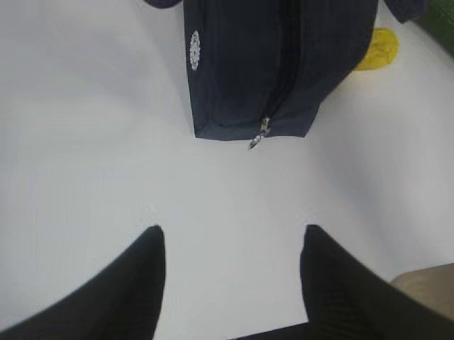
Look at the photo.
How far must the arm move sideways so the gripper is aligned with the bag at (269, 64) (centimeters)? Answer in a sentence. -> Compared with the fingertips, the bag at (269, 64) sits off to the side by 2.9 centimeters to the right.
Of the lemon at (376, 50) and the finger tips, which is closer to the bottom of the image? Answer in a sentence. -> The finger tips are closer to the bottom edge than the lemon at (376, 50).
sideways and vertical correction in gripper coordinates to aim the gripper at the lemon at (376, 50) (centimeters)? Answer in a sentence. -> Aligning the claw with the lemon at (376, 50) in the gripper's own frame takes 16.3 centimeters to the right and 4.7 centimeters up.
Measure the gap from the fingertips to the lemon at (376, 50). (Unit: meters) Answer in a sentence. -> From the end effector fingertips to the lemon at (376, 50) it is 0.358 meters.
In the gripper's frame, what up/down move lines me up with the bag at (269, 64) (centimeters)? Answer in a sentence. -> The up/down offset of the bag at (269, 64) from the tool axis, in gripper coordinates, is 4.7 centimeters up.
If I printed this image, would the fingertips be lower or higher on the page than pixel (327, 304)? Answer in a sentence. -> The fingertips are higher in the image.
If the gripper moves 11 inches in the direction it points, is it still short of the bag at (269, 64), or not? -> no
